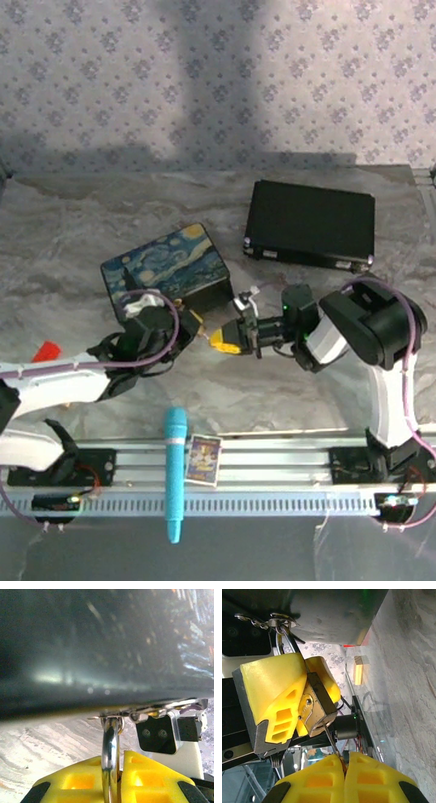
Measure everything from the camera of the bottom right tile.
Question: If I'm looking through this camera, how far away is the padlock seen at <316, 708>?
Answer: 88 mm.

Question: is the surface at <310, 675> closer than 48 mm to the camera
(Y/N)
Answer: N.

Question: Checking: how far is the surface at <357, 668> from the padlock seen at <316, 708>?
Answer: 290 mm.

